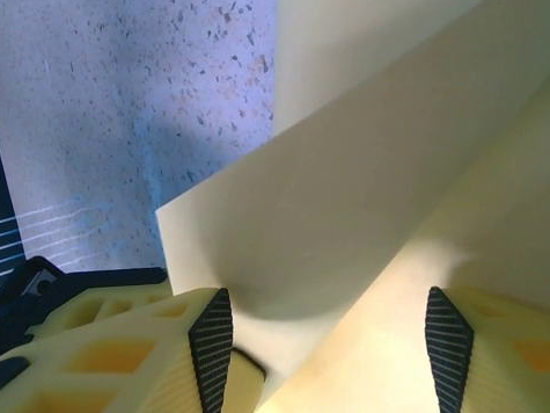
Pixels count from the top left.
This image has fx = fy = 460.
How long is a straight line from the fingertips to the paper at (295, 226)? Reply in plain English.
Straight-line range from the fingertips to the paper at (295, 226): 2.0 centimeters.
